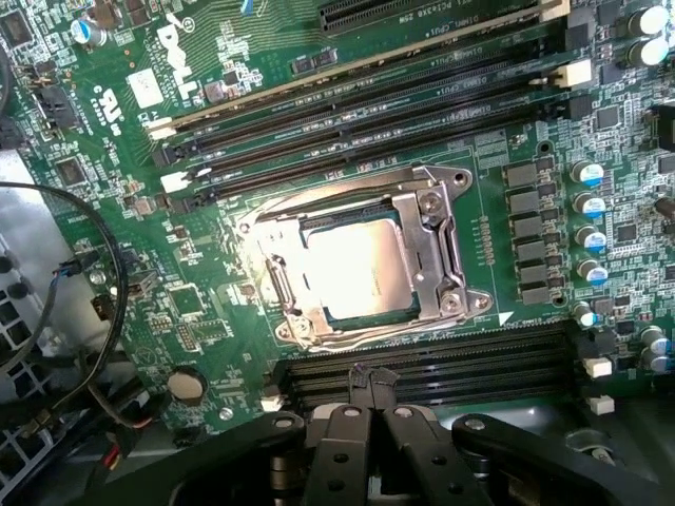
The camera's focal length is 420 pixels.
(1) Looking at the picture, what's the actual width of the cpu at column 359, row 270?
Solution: 4.3 cm
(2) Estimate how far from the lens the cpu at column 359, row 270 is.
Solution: 17.7 cm
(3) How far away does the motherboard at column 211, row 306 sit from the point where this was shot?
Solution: 20.7 cm
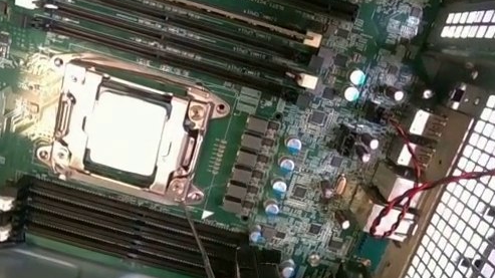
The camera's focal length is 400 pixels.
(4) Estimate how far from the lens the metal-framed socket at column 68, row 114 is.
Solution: 22.1 cm
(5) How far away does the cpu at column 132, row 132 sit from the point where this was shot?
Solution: 22.1 cm
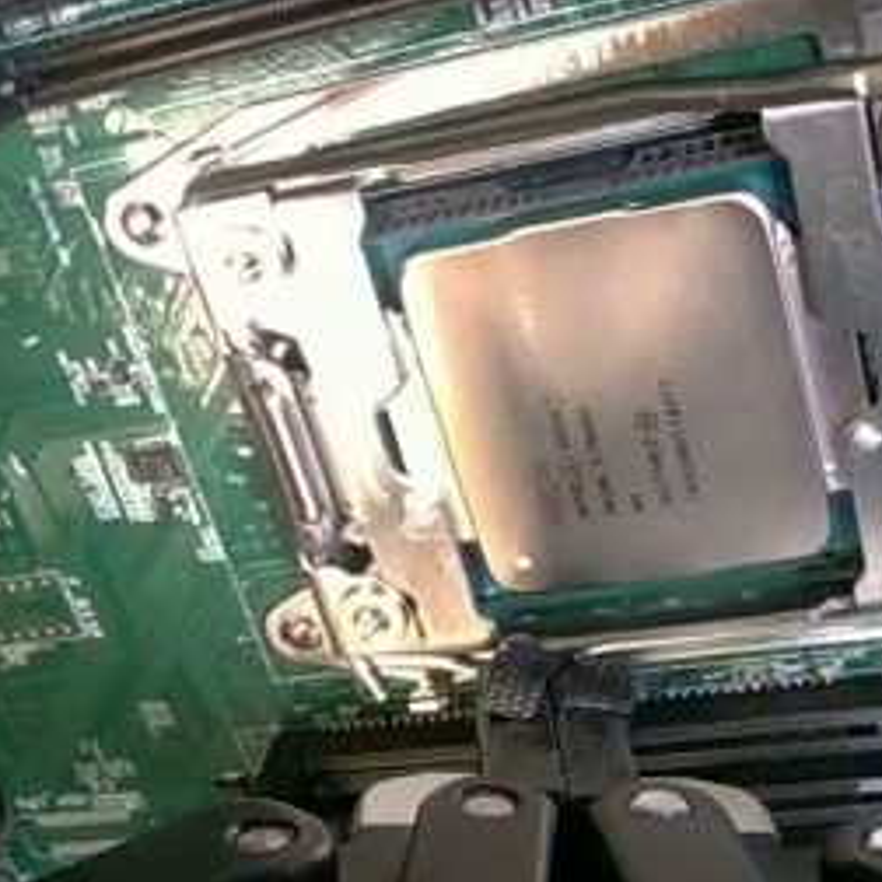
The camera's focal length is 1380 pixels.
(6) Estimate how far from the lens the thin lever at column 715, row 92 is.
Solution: 13.0 cm
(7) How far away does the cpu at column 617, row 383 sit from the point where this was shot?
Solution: 14.0 cm
